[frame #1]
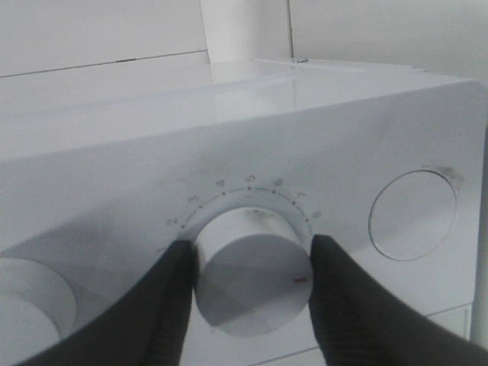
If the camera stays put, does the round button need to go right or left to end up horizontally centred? left
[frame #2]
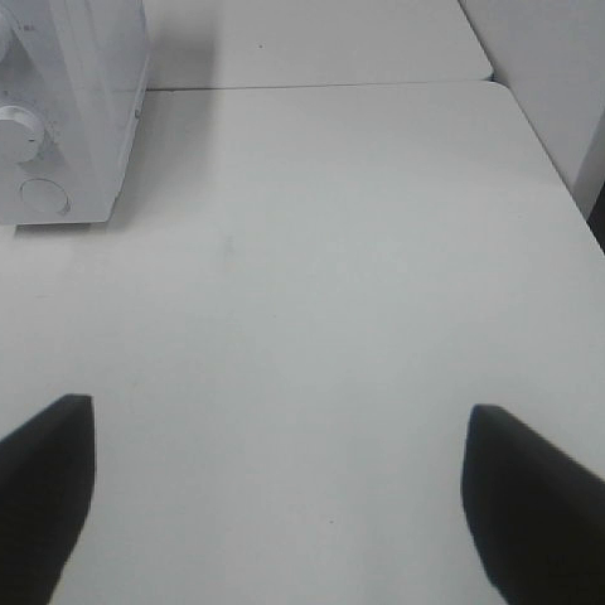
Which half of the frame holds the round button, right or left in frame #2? left
